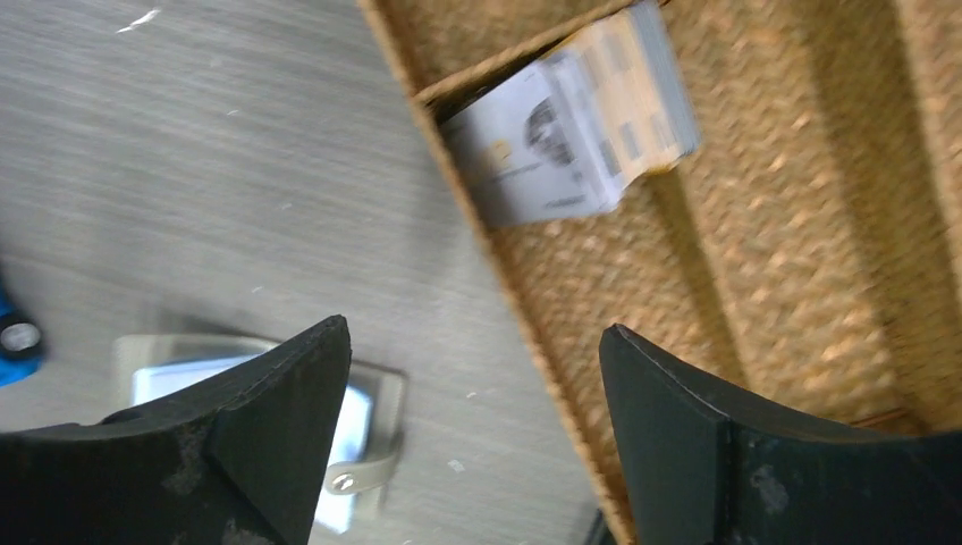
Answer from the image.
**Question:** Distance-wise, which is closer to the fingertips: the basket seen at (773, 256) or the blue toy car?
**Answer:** The basket.

